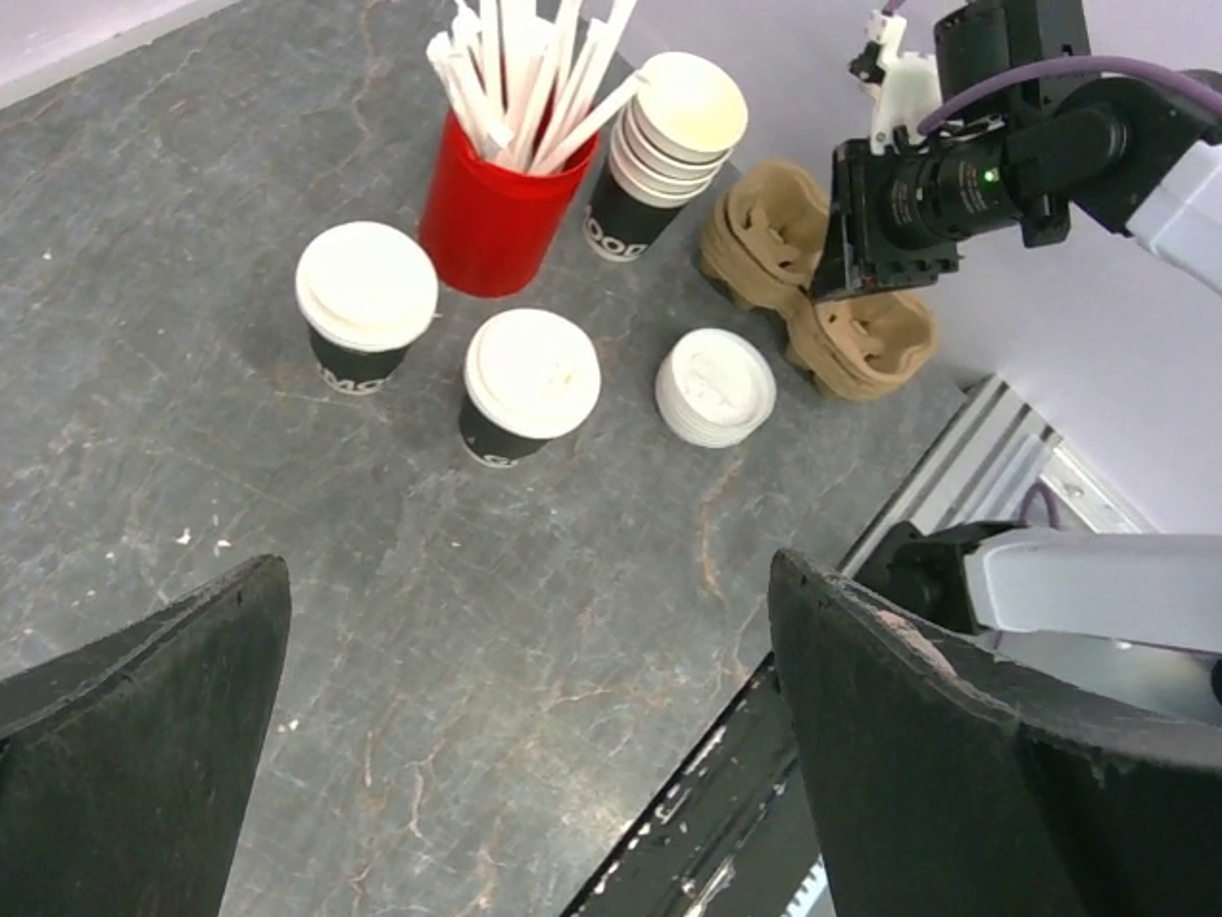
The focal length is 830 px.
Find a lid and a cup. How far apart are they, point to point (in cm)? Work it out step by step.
Lid: pixel (694, 106), depth ≈ 59.2 cm
Cup: pixel (531, 354), depth ≈ 53.8 cm
Gap in the image plane ≈ 21.8 cm
Depth gap = 59.2 - 53.8 = 5.4 cm
Straight-line distance = sqrt(gap in the image plane^2 + depth gap^2) = sqrt(21.8^2 + 5.4^2) = 22.5 cm
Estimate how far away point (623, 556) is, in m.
0.637
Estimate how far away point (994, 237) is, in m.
0.723
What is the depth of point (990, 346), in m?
0.792
